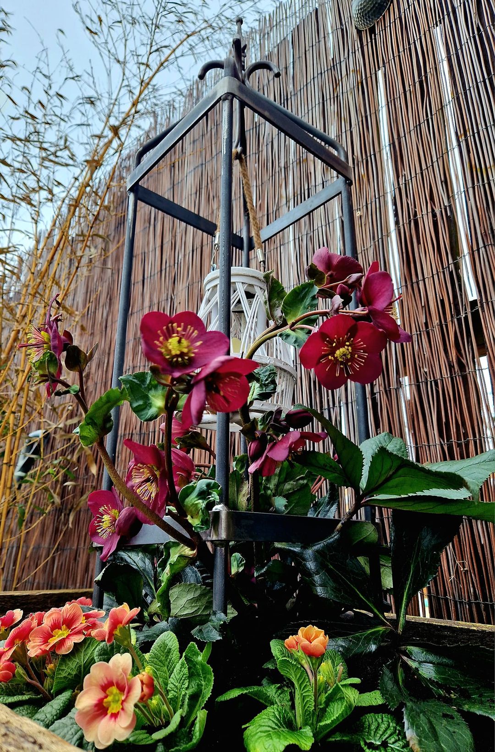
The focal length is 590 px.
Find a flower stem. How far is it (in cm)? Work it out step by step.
Pixel: (138, 500)
Edge pixels: (95, 444), (191, 550)
Span in pixels = sqrt((191 - 95)^2 + (550 - 444)^2) = 143 px
Actual span: about 13.5 cm
Depth = focal length * actual span / span in pixels = 590 * 13.5 / 143 = 55.7 cm
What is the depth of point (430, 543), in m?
0.581
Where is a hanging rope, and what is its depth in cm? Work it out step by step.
Pixel: (250, 212)
Edge pixels: (241, 152), (262, 271)
Span in pixels = sqrt((262 - 241)^2 + (271 - 152)^2) = 121 px
Actual span: about 17.6 cm
Depth = focal length * actual span / span in pixels = 590 * 17.6 / 121 = 85.8 cm
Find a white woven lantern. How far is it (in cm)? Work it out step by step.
Pixel: (248, 334)
Edge pixels: (233, 266), (273, 409)
Span in pixels = sqrt((273 - 233)^2 + (409 - 266)^2) = 148 px
Actual span: about 20.9 cm
Depth = focal length * actual span / span in pixels = 590 * 20.9 / 148 = 83.3 cm
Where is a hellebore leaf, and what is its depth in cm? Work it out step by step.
Pixel: (416, 553)
Edge pixels: (398, 630), (430, 516)
Span in pixels = sqrt((430 - 398)^2 + (630 - 516)^2) = 118 px
Actual span: about 11.7 cm
Depth = focal length * actual span / span in pixels = 590 * 11.7 / 118 = 58.5 cm
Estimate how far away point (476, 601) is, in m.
0.845
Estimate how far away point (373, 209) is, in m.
1.142
